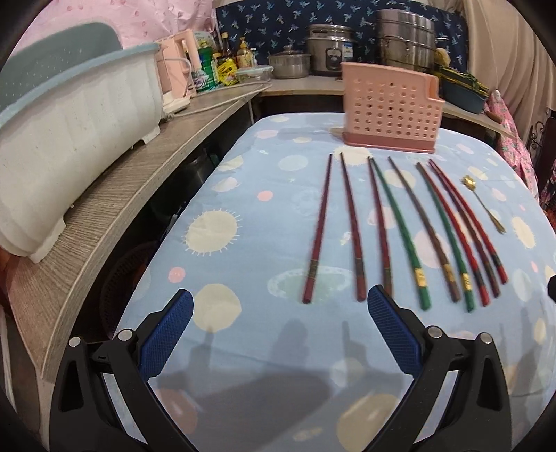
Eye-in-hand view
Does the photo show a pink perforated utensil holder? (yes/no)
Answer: Yes
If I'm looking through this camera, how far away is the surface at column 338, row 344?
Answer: Around 13.8 cm
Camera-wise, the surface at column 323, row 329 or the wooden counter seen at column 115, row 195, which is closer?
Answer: The surface at column 323, row 329
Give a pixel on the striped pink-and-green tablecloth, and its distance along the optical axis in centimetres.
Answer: Not found
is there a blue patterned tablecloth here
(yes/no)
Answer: Yes
